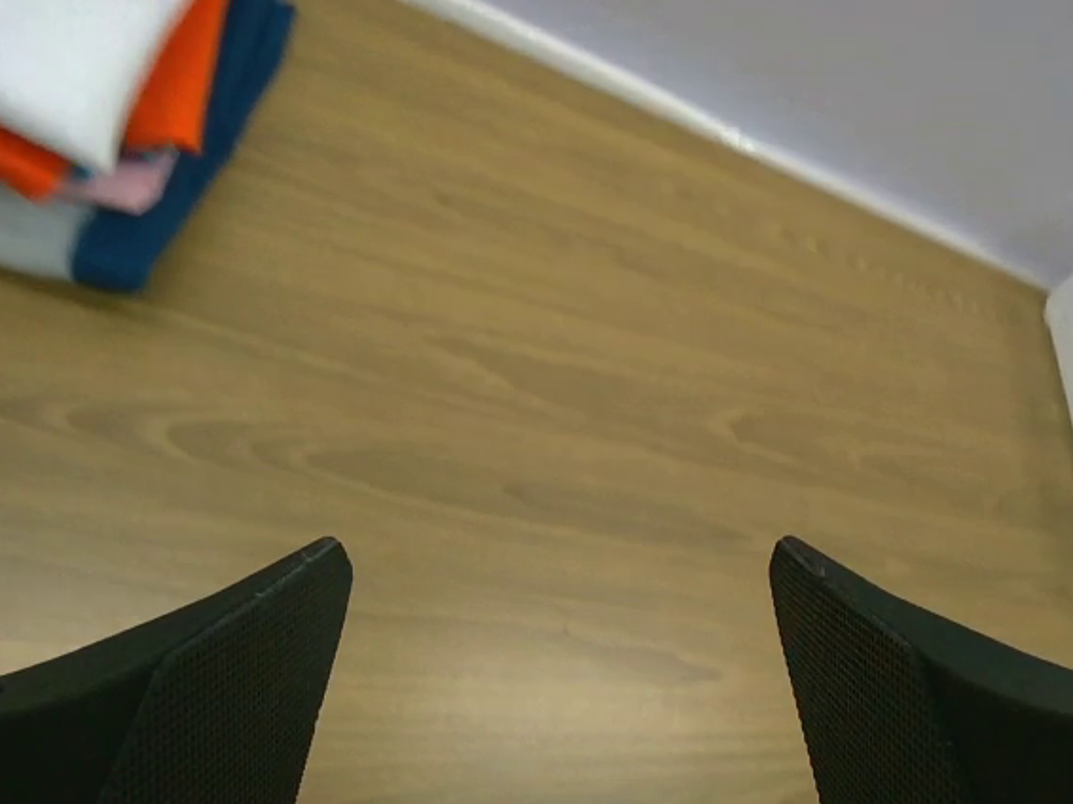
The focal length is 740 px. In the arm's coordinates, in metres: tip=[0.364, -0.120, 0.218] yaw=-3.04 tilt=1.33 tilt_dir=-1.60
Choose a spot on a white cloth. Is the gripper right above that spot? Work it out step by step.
White cloth: at (61, 65)
Going straight down, the gripper lands at: (357, 683)
Error right in the image ≈ -0.137 m
Error up in the image ≈ 0.174 m
Image right, in the arm's axes = (cos(yaw), sin(yaw)) = (cos(-3.04), sin(-3.04)) = (-0.995, -0.101)
Image up, in the arm's axes = (-sin(yaw), cos(yaw)) = (0.101, -0.995)
Move = error right * image right + error up * image up = -0.137 * (-0.995, -0.101) + 0.174 * (0.101, -0.995) = (0.154, -0.159) m
Target = tip + move = (0.364, -0.120) + (0.154, -0.159) = (0.518, -0.279) m
Length of the move = sqrt(0.154^2 + (-0.159)^2) = 0.221 m
Lined up (within 0.02 m)? 0.221 >= 0.02, so no
